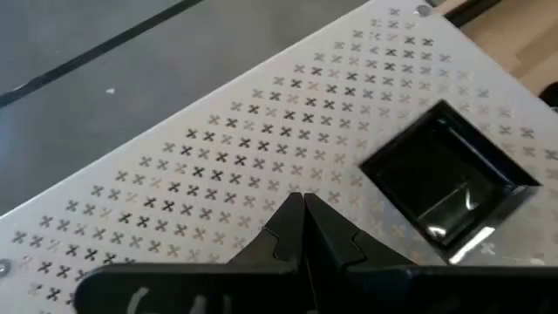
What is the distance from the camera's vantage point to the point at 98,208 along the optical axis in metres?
0.162

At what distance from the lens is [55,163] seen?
124.6cm

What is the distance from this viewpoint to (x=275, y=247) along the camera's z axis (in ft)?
0.211

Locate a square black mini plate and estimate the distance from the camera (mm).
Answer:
(449, 178), 148 mm

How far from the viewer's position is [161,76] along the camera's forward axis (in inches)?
52.21

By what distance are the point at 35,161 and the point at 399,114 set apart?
1.601m

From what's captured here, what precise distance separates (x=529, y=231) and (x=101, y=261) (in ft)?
0.737

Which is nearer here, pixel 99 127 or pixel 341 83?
pixel 341 83

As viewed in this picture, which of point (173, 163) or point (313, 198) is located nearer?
point (313, 198)

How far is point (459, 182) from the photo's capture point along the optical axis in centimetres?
14.8

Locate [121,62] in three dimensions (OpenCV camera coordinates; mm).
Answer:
(-782, -475, 1373)

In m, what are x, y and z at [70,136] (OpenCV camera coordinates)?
(-0.968, -0.104, 1.283)

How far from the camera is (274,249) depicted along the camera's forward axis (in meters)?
0.063

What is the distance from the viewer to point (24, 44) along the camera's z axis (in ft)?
4.933

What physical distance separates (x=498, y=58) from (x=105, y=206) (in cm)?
45.0

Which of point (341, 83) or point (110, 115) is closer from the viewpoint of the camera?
point (341, 83)

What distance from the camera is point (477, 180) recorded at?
148mm

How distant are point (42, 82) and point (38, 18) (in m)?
0.459
